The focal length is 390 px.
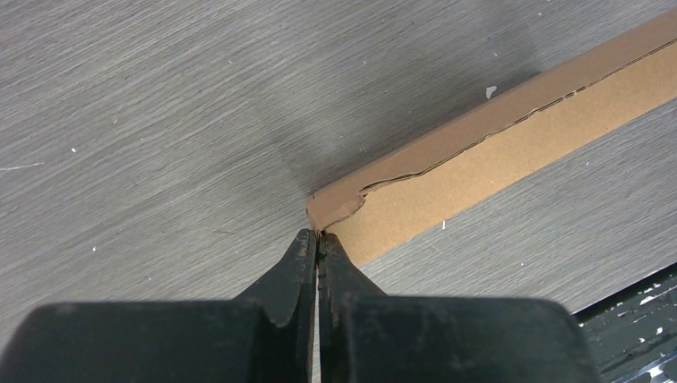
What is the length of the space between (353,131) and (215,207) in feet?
0.379

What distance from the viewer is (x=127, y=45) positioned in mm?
265

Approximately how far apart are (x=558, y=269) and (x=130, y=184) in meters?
0.335

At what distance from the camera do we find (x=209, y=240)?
28.3 centimetres

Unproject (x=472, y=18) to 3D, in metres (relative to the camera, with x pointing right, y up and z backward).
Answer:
(0.098, 0.128, -0.288)

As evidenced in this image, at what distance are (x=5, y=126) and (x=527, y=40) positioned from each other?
38.4 centimetres

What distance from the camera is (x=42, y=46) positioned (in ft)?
0.851

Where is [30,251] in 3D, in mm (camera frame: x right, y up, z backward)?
(-225, -44, -270)

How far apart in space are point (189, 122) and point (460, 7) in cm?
21.5

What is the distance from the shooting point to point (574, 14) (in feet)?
0.972

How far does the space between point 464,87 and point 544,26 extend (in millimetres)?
76

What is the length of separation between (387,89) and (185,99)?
0.146m

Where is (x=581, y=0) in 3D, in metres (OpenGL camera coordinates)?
(0.182, 0.143, -0.296)

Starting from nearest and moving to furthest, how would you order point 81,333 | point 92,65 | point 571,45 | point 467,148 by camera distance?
point 81,333 < point 467,148 < point 92,65 < point 571,45

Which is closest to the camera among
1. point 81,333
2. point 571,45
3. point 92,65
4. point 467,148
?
point 81,333

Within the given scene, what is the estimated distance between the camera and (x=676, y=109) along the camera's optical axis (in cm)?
31.1

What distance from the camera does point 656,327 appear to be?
32.5 cm

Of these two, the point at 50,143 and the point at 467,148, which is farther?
the point at 50,143

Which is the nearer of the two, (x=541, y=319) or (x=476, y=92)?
(x=541, y=319)

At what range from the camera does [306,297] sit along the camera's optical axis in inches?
3.32

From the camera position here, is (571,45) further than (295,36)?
Yes

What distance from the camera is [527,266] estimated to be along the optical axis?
1.016ft

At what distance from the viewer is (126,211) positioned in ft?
0.902
